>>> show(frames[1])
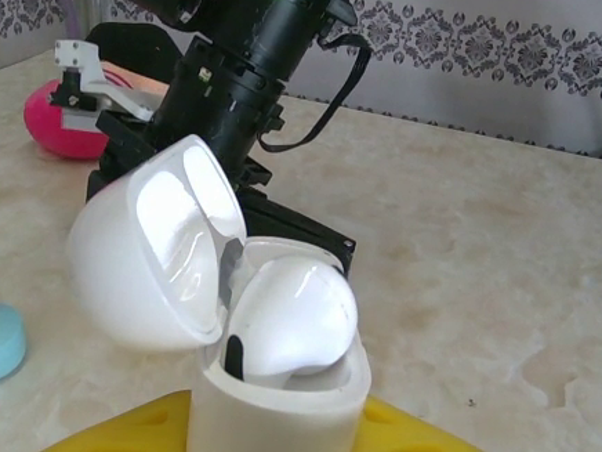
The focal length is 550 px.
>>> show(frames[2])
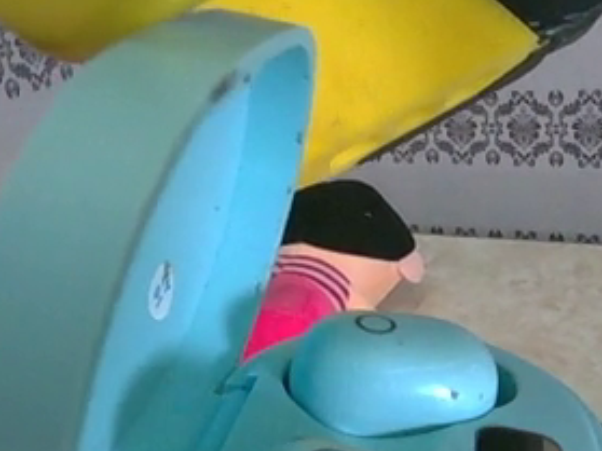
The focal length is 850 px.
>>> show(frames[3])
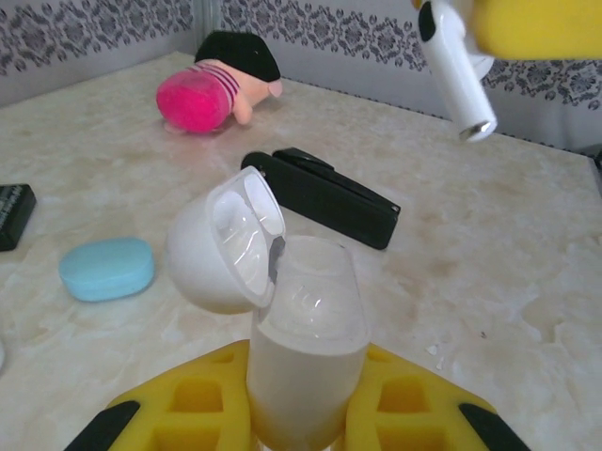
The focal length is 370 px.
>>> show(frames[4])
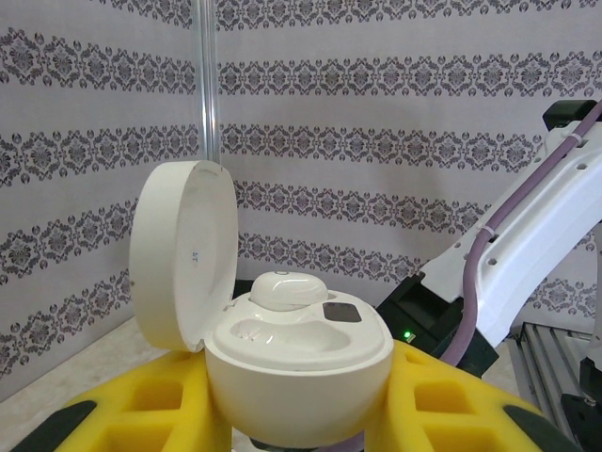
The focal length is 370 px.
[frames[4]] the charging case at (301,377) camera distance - 61 mm.
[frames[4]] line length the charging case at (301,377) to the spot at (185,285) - 28 mm.
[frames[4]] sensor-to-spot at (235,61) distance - 828 mm.
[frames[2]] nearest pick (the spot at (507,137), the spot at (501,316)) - The spot at (501,316).
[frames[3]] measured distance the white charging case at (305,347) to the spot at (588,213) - 461 mm.
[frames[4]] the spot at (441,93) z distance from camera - 695 mm.
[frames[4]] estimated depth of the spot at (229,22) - 810 mm.
